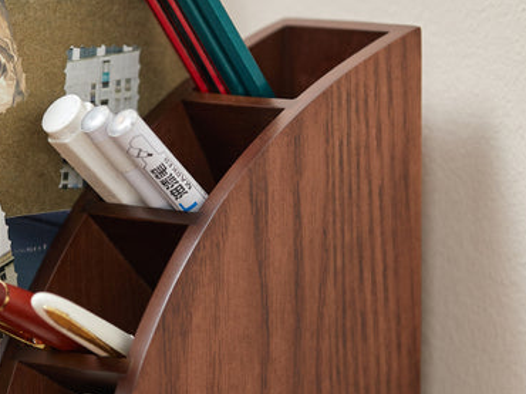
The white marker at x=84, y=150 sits seventy-six centimetres from the camera.
